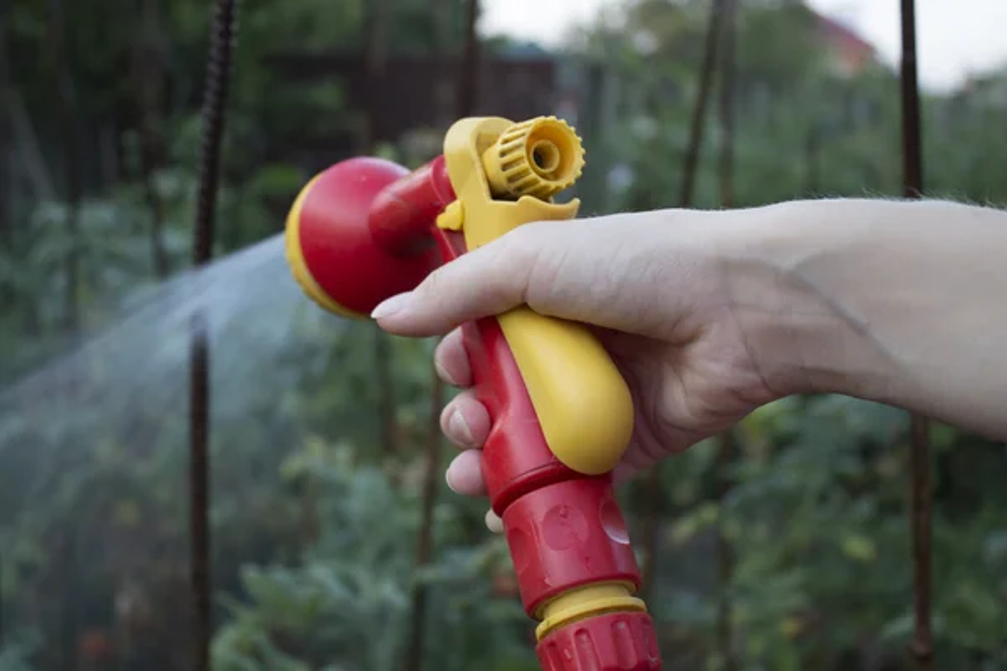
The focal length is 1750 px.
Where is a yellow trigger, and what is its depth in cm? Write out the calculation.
Location: (541, 343)
Endpoints: (490, 118), (598, 473)
Apparent size = sqrt((598 - 490)**2 + (473 - 118)**2) = 371 px
Physical size ~ 11.6 cm
Depth = focal length * physical size / apparent size = 1750 * 11.6 / 371 = 54.7 cm
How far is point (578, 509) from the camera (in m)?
0.524
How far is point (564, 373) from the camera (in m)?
0.524
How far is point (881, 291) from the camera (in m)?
0.520
